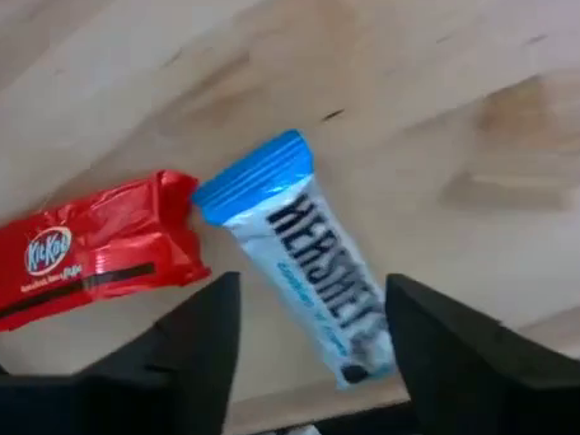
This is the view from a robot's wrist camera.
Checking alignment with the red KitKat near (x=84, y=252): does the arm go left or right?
left
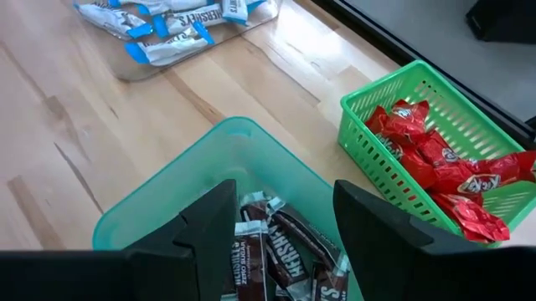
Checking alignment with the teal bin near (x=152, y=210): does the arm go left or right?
left
